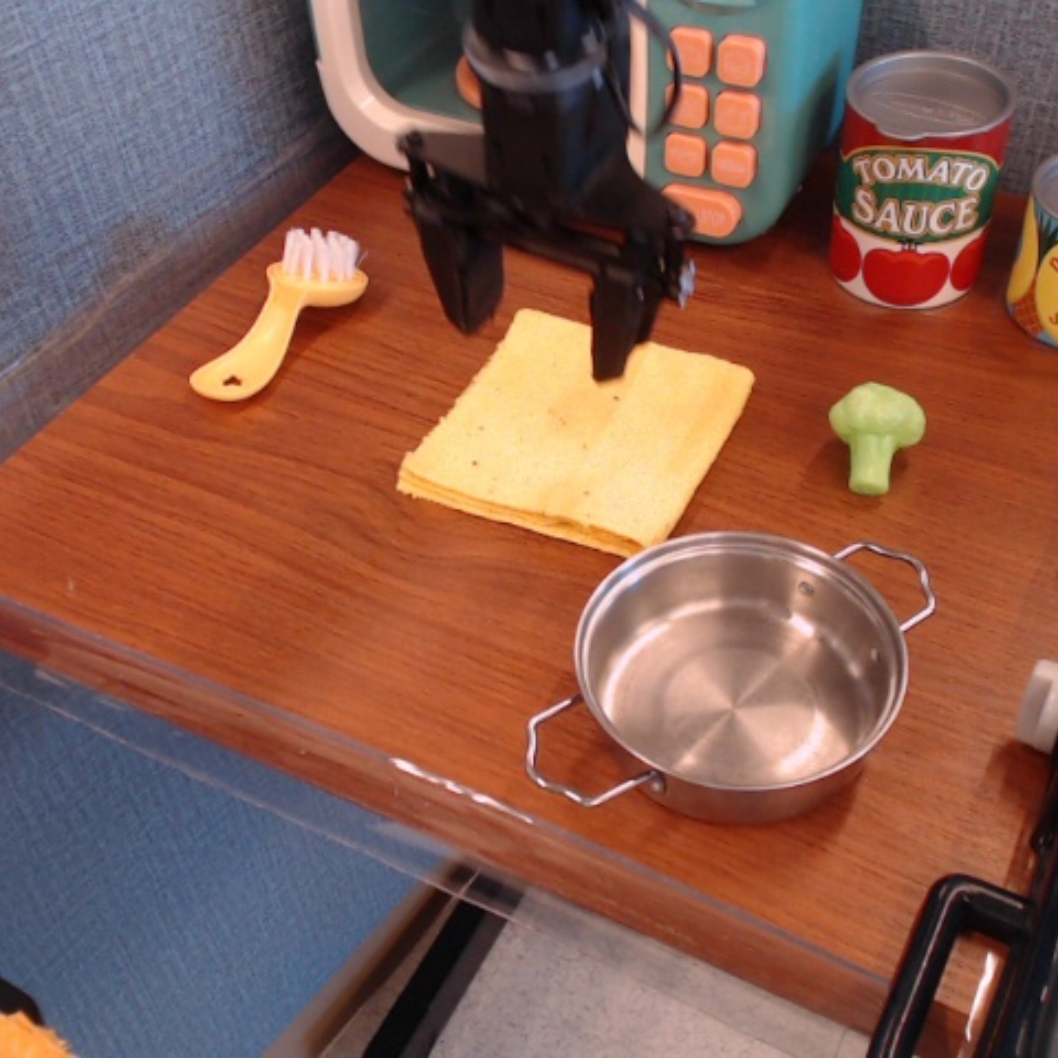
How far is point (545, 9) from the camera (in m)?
0.361
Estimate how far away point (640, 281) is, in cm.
41.5
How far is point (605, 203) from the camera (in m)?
0.408
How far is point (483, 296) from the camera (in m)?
0.469
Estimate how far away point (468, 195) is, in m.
0.441
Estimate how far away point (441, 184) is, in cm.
43.3
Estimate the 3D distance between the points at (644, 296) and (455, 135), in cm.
8.2
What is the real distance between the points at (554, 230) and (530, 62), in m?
0.064
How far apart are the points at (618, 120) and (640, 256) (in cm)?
4.5
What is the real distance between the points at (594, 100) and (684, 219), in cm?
4.4
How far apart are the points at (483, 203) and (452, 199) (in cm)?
1.0
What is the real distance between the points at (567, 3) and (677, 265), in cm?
8.7
